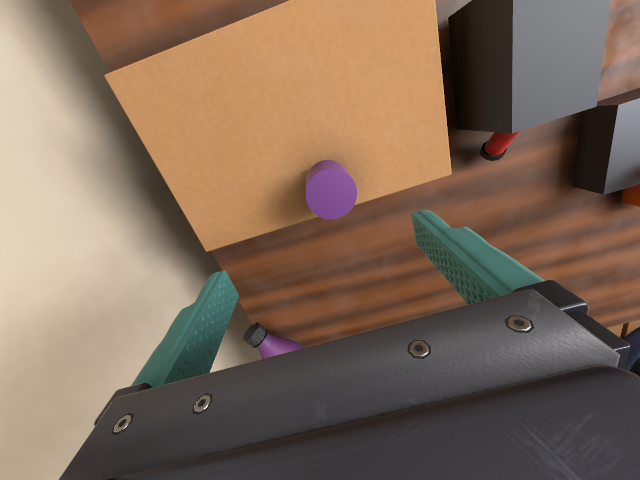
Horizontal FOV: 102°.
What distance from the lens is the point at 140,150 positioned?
1.605ft

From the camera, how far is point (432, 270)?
1.294 ft

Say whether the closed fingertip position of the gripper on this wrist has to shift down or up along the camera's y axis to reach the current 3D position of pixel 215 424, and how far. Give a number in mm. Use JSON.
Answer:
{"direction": "down", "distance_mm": 29}

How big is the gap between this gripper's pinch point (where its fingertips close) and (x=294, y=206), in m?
0.134

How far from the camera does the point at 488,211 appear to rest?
0.357 metres

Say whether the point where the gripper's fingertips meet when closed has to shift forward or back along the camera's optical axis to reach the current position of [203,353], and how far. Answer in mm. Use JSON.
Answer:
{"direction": "back", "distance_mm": 40}

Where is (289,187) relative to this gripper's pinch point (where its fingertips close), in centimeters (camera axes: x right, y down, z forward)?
(-3.1, -6.4, 11.4)

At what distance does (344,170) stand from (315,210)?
42mm

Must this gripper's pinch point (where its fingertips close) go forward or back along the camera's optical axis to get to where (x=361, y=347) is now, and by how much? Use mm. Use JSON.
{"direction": "back", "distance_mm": 93}

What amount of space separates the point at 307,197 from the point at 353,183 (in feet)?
0.132

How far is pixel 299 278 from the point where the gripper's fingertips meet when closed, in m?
0.245

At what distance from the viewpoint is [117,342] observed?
0.336 metres

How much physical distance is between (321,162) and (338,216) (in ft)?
0.190

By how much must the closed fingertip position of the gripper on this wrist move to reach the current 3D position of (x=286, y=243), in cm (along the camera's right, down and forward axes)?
(-4.7, -0.5, 21.3)

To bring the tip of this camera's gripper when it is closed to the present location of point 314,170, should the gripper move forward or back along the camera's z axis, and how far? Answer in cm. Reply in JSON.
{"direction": "forward", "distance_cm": 7.8}

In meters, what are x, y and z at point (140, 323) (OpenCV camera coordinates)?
(-0.262, 0.122, 0.378)

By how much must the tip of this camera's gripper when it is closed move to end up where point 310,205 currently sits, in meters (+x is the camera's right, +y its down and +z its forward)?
(-0.008, -0.040, 0.071)

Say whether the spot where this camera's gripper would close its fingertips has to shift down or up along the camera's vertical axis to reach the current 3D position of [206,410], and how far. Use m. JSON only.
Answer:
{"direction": "down", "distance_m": 0.028}

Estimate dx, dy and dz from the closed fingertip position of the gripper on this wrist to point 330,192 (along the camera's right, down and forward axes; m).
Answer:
(0.009, -0.050, 0.065)

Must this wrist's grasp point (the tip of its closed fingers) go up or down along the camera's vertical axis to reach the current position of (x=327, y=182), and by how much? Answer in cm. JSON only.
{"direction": "up", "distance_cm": 5.8}
